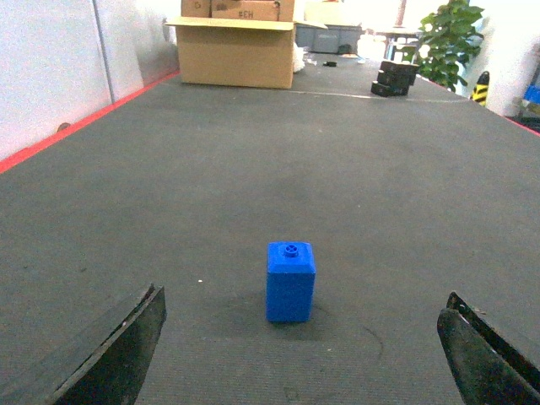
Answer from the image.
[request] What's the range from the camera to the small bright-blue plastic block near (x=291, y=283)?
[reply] 0.321 m.
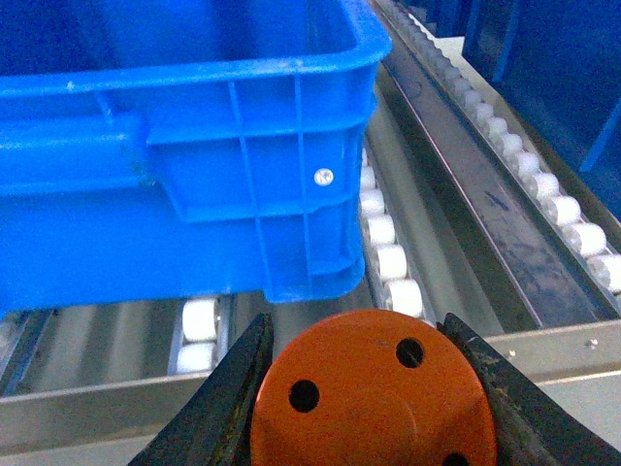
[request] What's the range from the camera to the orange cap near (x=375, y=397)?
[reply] 0.069 m.
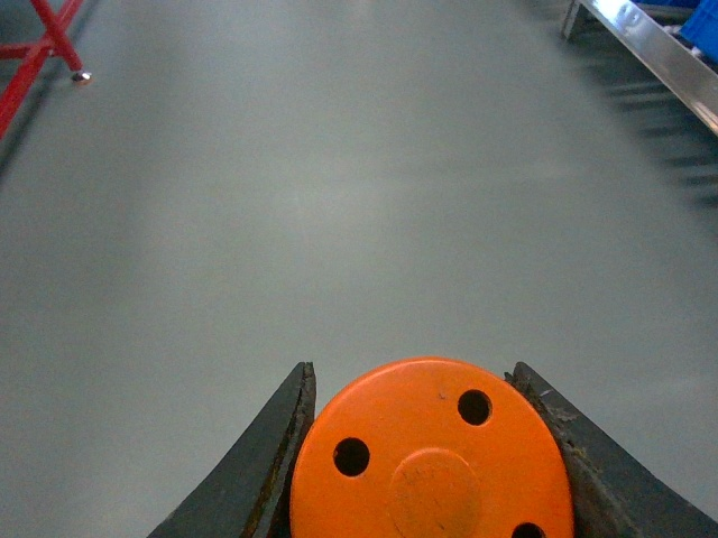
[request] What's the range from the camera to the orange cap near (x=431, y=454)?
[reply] 0.072 m.
